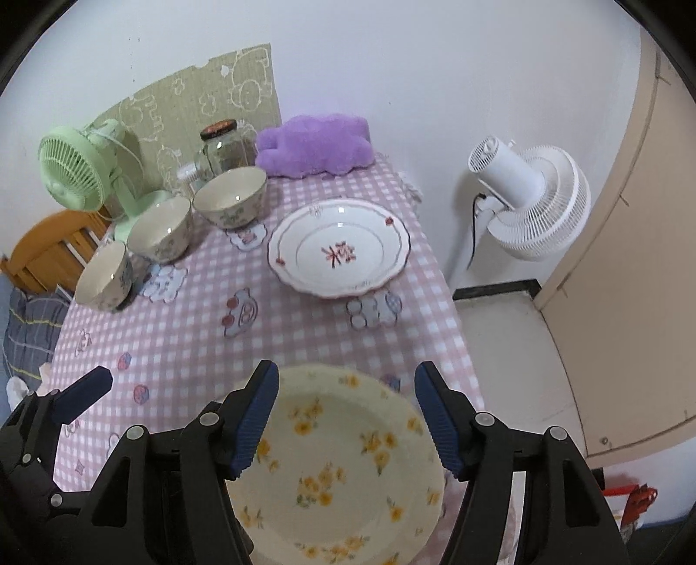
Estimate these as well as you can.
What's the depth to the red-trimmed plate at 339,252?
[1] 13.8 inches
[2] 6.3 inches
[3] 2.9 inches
1

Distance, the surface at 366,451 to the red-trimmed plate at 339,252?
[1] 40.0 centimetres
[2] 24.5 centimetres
2

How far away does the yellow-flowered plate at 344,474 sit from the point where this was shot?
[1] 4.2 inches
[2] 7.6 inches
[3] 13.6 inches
2

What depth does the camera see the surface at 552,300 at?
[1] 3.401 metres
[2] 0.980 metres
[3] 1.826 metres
2

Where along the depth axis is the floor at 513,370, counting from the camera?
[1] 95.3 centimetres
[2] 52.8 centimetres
1

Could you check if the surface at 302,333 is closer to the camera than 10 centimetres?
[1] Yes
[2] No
2

